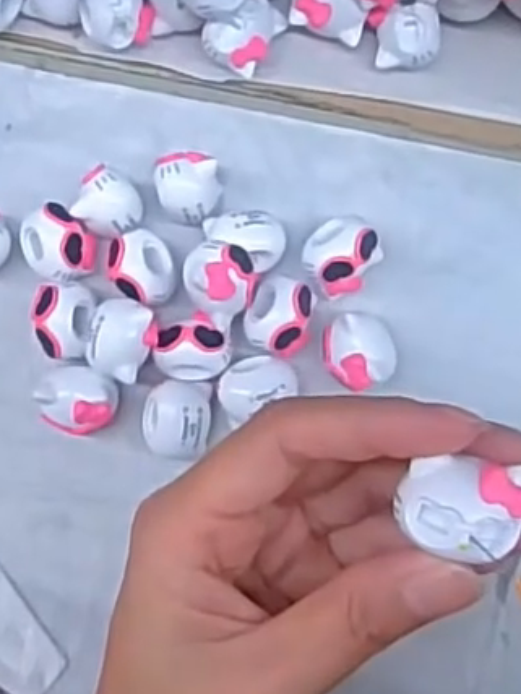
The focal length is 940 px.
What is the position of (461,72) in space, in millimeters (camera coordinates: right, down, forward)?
(67, -92, 313)

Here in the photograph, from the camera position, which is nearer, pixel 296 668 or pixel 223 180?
pixel 296 668

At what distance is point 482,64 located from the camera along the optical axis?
0.31 meters

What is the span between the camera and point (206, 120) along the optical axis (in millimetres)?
328

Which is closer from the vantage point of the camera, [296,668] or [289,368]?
[296,668]

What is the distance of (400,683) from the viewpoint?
305mm

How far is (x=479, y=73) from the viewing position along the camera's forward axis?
313 mm

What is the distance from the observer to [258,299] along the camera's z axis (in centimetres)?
30.4

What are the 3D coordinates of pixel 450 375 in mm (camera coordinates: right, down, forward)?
(64, 9, 316)

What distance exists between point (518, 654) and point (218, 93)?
0.21 metres

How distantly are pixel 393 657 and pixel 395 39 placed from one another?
0.655 ft

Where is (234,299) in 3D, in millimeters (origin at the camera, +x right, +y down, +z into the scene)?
(-8, -15, 291)

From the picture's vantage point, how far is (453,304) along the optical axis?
31.9cm

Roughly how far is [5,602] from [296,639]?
5.68 inches

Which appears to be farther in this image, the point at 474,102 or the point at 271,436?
the point at 474,102

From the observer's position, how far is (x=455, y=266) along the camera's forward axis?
12.58 inches

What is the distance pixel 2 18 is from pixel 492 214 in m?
0.18

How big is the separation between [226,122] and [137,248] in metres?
0.06

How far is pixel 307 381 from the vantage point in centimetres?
31.5

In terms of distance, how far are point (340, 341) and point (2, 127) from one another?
0.460ft

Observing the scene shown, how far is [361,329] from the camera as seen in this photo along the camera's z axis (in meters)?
0.30
